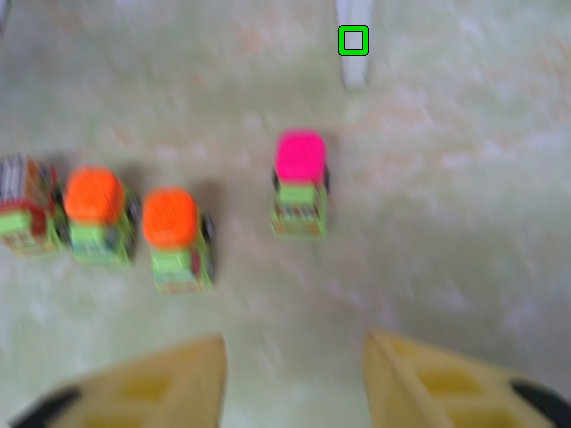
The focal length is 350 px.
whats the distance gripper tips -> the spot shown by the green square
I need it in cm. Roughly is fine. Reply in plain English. Close to 16 centimetres.
